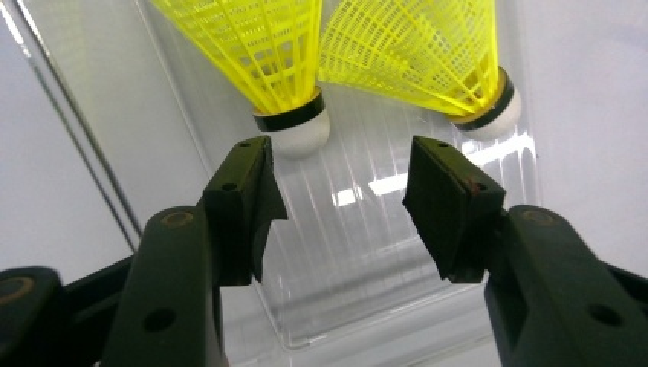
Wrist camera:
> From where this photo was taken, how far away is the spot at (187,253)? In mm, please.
66
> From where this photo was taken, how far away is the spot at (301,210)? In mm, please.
157
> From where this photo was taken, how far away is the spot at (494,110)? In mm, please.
124
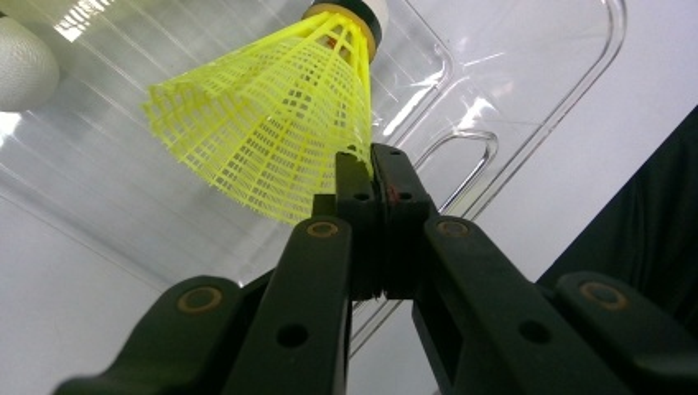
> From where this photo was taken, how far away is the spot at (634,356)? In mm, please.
49
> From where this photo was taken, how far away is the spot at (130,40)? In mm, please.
125
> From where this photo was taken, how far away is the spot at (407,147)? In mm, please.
157
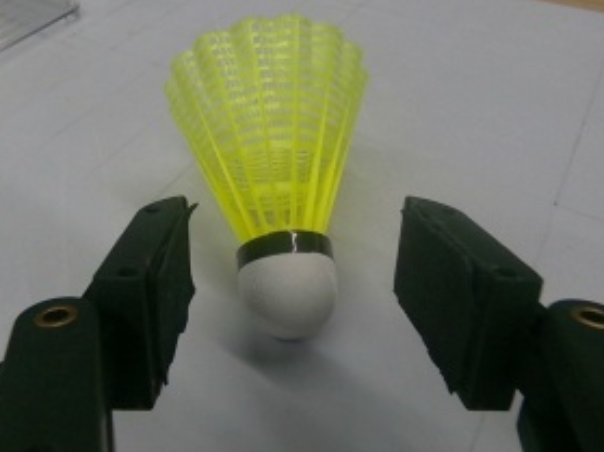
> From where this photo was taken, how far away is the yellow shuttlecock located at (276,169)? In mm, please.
124
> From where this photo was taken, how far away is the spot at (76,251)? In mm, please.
148
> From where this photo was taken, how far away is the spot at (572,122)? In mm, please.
196
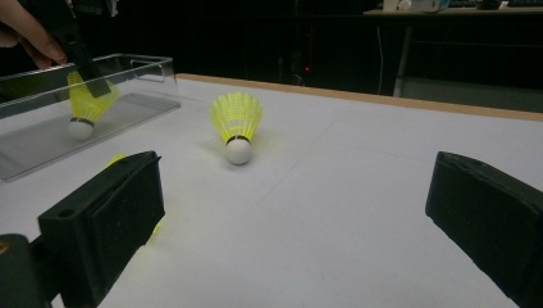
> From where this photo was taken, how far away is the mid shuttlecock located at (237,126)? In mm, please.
302
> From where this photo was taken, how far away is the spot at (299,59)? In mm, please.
1758
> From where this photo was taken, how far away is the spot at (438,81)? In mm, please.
1400
